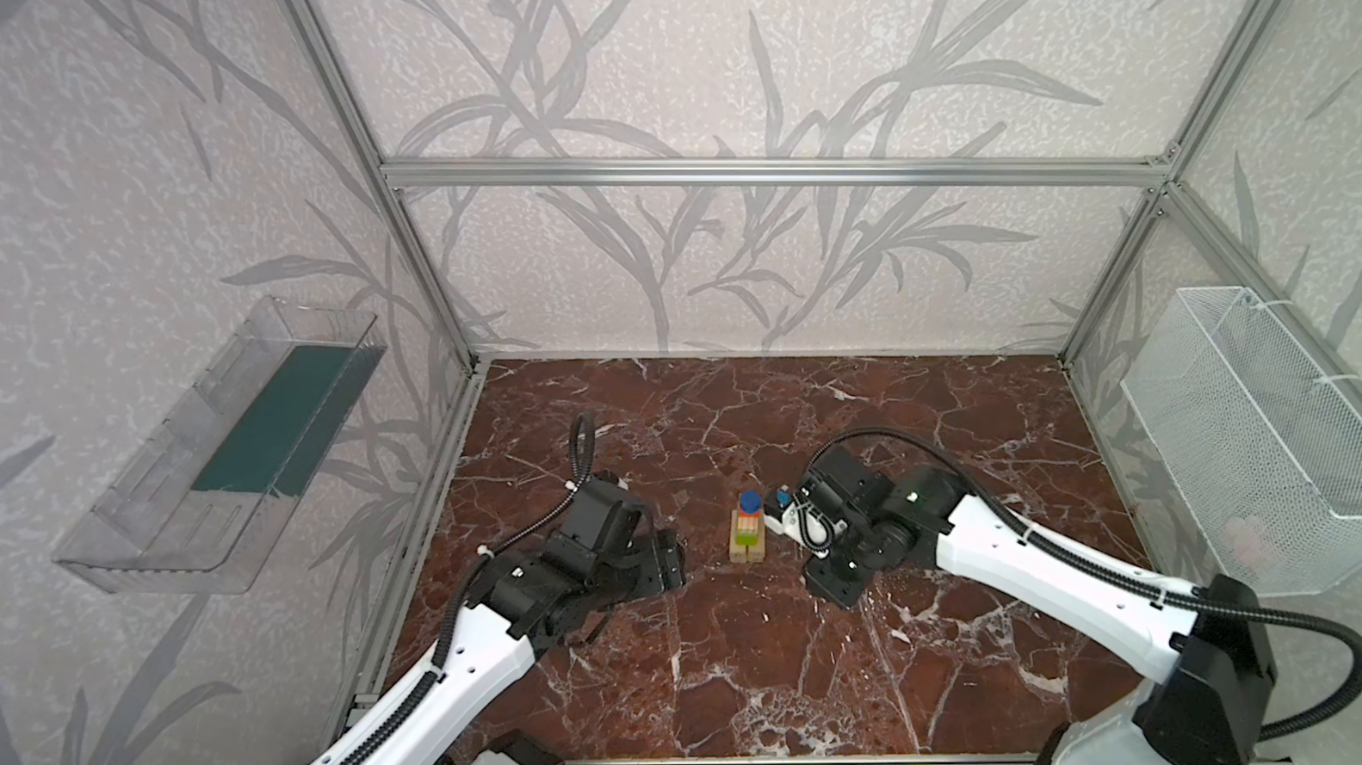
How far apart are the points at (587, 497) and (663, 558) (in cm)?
15.7
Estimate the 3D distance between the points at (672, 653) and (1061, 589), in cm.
55.6
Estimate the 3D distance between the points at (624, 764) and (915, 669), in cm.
40.1
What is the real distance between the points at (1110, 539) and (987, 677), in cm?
32.1
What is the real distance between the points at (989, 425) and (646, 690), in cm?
73.4
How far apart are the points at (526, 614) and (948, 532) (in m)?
0.350
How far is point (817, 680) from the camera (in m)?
0.855
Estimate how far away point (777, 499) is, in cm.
72.1
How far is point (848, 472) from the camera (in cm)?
62.0
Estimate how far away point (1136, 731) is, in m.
0.510
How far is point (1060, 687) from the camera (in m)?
0.848
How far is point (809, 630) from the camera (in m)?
0.896
